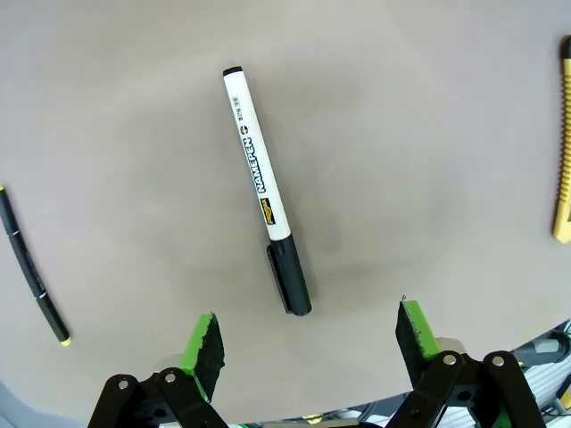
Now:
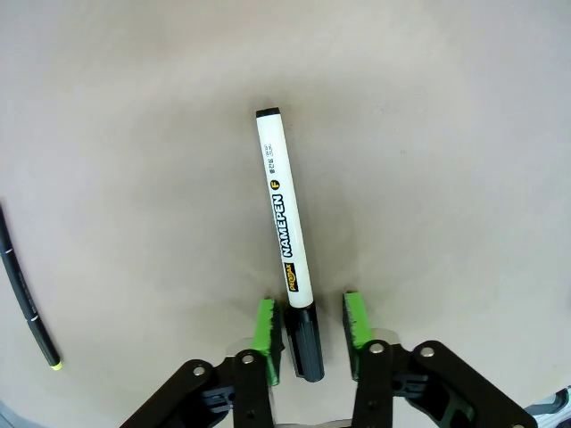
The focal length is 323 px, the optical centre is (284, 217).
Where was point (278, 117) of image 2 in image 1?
[242, 73]
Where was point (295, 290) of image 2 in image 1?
[273, 222]
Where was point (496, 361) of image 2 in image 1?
[480, 289]
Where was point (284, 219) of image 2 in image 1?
[255, 159]
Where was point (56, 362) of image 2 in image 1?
[66, 337]
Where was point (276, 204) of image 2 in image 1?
[247, 147]
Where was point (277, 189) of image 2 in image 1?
[246, 133]
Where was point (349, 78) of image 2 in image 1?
[297, 35]
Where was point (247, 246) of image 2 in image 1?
[227, 189]
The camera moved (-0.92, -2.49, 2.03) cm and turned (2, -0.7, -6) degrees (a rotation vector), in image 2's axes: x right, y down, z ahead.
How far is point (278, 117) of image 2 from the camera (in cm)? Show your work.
Same point in image 1: (242, 73)
Lens distortion: too large to triangulate
Depth ≈ 12.4 cm
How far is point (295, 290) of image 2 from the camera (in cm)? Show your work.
Same point in image 1: (273, 222)
Lens distortion: small
Corrected for the turn = (273, 222) rotated by (-2, 0.7, 6) degrees = (276, 232)
Parallax in y = 232 - 290 = -58 px
Pixels from centre = 232 - 217 = 15 px
Depth = (focal length * move down - pixels from centre * move ahead) / parallax = (323 * (-2.49) - 15 * 2.03) / (-58) = (-804.27 - 30.45) / (-58) = -834.72 / (-58) = 14.4 cm
